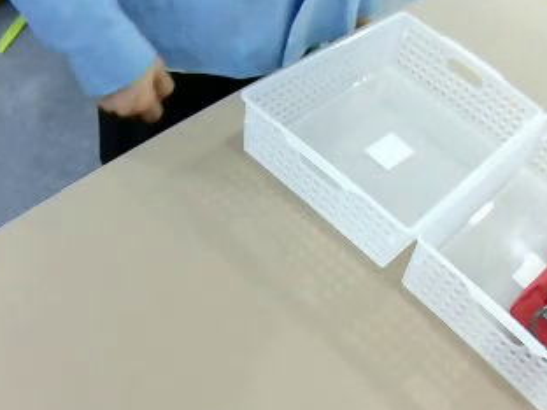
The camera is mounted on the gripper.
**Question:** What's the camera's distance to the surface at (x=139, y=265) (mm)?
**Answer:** 556mm

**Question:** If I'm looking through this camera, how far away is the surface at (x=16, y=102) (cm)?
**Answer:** 190.3cm

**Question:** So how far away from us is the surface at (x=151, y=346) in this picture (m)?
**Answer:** 0.509m

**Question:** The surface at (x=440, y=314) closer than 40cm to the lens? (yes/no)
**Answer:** no

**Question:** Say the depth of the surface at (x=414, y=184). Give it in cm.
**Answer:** 68.3cm

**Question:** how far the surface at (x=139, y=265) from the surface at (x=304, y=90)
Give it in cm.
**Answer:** 27.1cm

